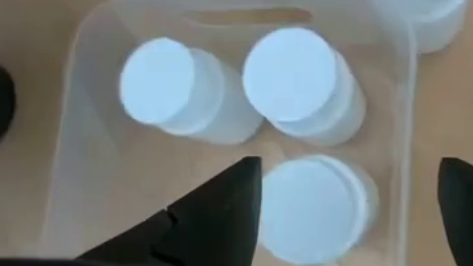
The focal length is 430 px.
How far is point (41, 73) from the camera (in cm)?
28.5
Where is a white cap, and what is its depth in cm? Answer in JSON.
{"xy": [318, 191], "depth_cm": 14.9}
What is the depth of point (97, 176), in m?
0.26
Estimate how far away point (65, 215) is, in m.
0.26
